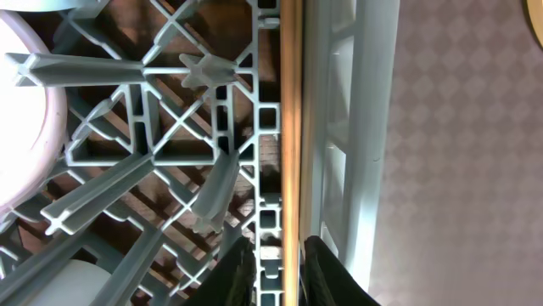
In the end effector's own frame, reaching the pink-white bowl at pixel [20, 110] takes a move of 10 cm left, 4 cm up and 3 cm forward.
Relative to the jaws and in their own frame, the wooden chopstick at pixel [291, 110] is 1 cm right, 3 cm up and 8 cm forward.
